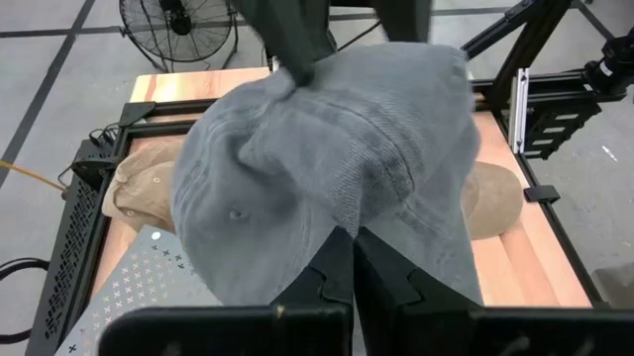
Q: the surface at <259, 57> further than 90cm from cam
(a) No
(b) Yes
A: b
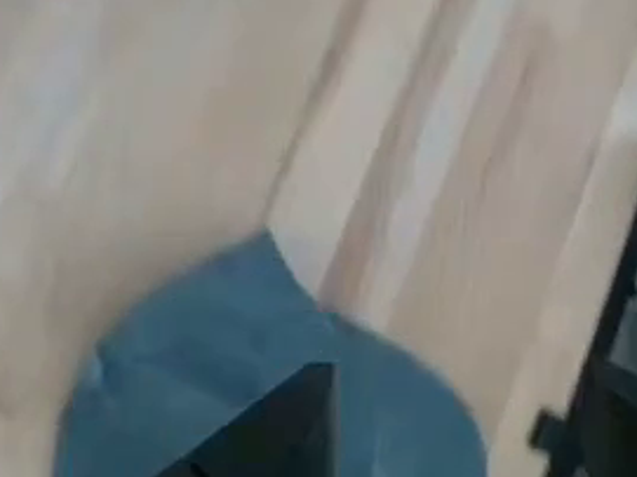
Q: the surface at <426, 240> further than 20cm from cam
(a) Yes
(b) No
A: a
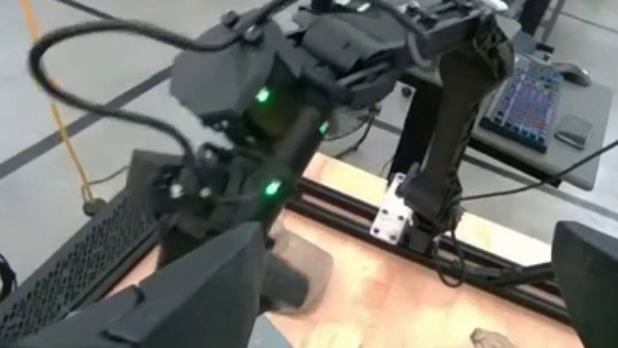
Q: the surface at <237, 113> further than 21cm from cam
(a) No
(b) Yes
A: b
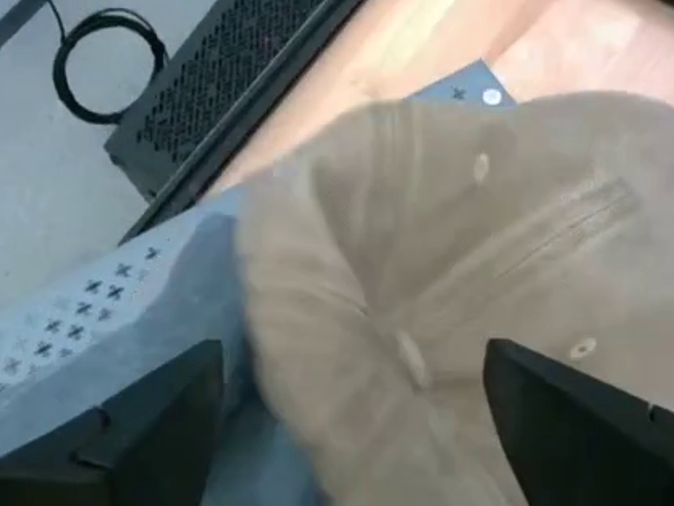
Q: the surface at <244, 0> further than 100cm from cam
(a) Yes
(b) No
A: b
